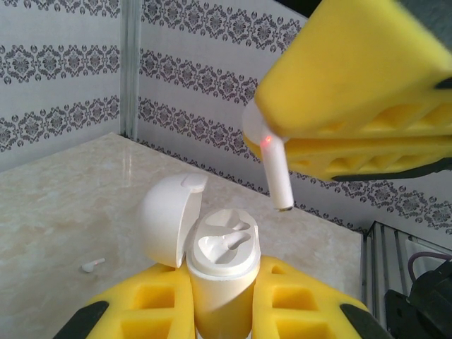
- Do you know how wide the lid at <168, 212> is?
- Just about 1.6cm.
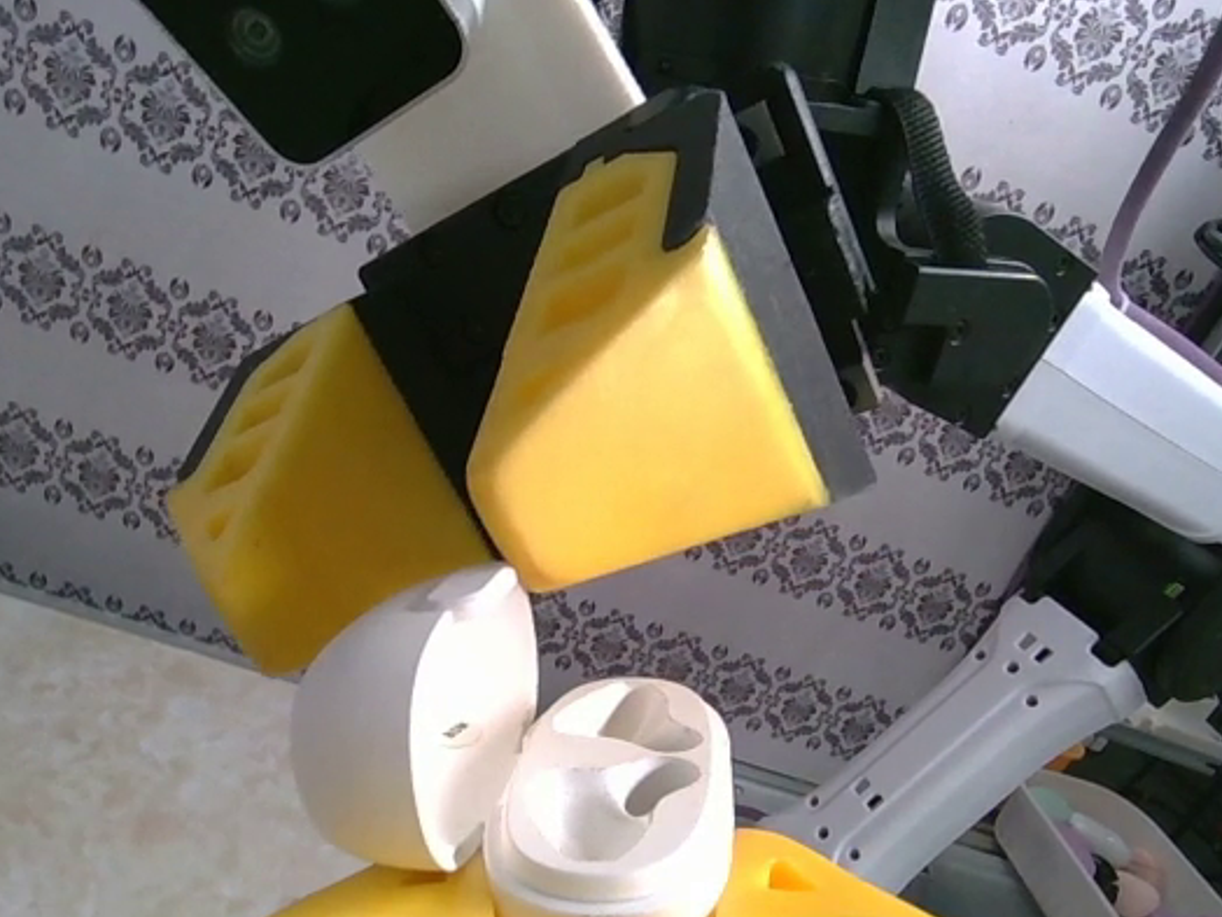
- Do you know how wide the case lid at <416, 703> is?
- Just about 2.0cm.
